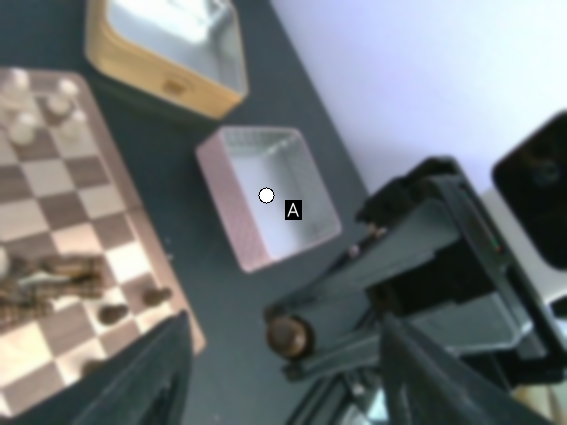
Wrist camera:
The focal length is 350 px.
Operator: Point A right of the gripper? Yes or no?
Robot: no
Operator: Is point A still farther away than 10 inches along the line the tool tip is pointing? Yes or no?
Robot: yes
